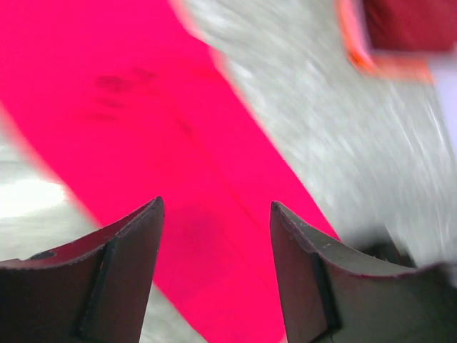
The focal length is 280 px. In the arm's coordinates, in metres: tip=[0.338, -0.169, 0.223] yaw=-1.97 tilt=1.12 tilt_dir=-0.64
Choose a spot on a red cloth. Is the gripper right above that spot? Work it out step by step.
Red cloth: at (121, 100)
Going straight down, the gripper lands at: (147, 215)
Error right in the image ≈ -0.041 m
Error up in the image ≈ 0.135 m
Image right, in the arm's axes = (cos(yaw), sin(yaw)) = (cos(-1.97), sin(-1.97)) = (-0.389, -0.921)
Image up, in the arm's axes = (-sin(yaw), cos(yaw)) = (0.921, -0.389)
Move = error right × image right + error up × image up = -0.041 × (-0.389, -0.921) + 0.135 × (0.921, -0.389) = (0.140, -0.015) m
Target = tip + move = (0.338, -0.169) + (0.140, -0.015) = (0.478, -0.184) m
Distance to move = √(0.140² + (-0.015)²) = 0.141 m
Lined up (within 0.02 m)? 0.141 ≥ 0.02, so no
